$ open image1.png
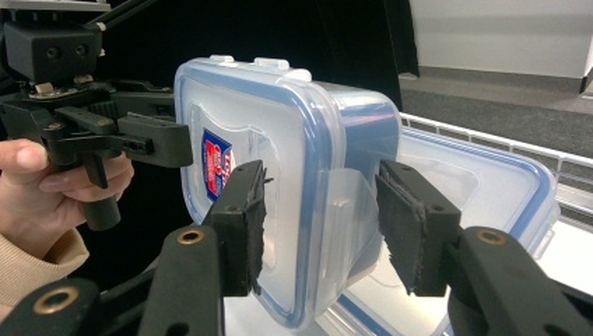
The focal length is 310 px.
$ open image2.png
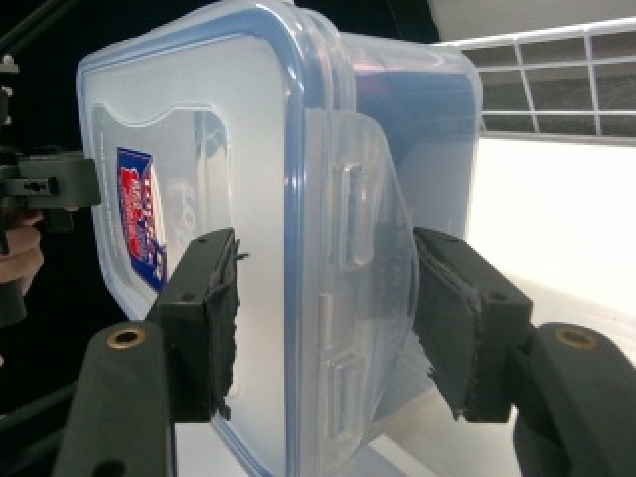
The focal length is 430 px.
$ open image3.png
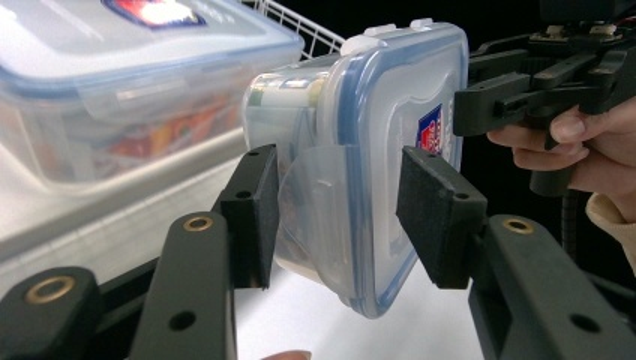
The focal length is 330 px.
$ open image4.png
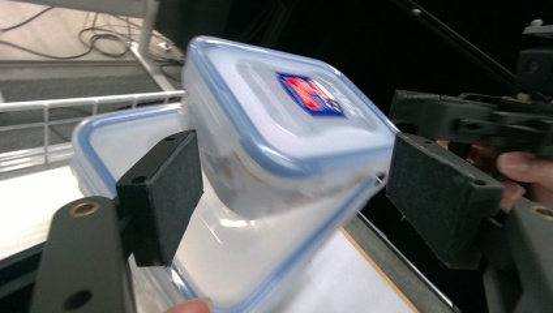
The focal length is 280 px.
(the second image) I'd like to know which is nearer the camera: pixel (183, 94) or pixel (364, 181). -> pixel (364, 181)
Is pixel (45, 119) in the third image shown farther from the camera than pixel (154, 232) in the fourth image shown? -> Yep.
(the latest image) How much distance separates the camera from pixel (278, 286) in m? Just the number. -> 0.13
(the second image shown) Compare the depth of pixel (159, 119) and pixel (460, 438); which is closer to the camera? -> pixel (159, 119)
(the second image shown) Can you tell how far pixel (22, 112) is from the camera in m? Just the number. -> 0.96
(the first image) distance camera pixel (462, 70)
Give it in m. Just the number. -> 1.82
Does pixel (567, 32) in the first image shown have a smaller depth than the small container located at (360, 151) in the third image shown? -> Nope.
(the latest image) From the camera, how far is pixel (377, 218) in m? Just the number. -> 1.61
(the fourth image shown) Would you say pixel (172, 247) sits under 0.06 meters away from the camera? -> Nope.
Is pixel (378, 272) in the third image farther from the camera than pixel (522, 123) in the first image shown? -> Nope.
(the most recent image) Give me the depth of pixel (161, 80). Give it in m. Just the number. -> 1.74
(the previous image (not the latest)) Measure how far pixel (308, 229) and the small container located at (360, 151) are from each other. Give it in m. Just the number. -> 0.04
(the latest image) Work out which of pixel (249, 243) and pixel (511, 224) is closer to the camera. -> pixel (511, 224)
